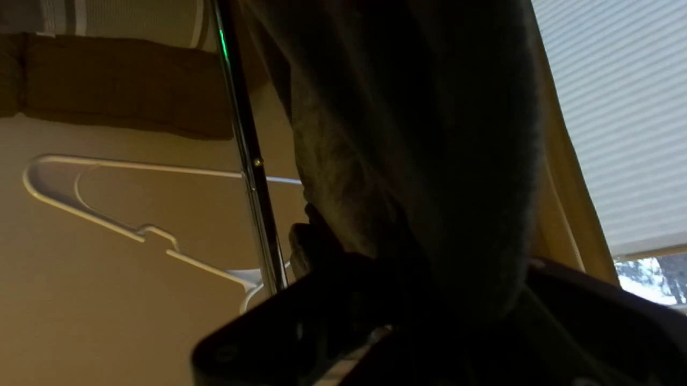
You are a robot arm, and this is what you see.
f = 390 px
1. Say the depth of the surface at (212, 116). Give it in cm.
150.0 cm.
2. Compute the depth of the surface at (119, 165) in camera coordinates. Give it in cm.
37.4 cm.
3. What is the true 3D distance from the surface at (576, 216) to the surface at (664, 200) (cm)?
15.8 cm.
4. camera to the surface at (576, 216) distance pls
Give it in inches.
34.3 in.
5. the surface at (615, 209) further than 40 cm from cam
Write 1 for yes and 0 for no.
1
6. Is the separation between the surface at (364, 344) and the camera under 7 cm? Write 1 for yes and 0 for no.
0
